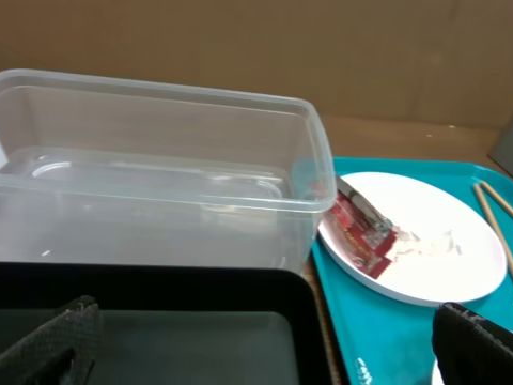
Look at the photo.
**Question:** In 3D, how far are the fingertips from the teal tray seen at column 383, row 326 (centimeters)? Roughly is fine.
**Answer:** 21 centimeters

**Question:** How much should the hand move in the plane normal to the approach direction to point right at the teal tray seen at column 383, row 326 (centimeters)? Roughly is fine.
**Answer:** right by 9 centimeters and down by 14 centimeters

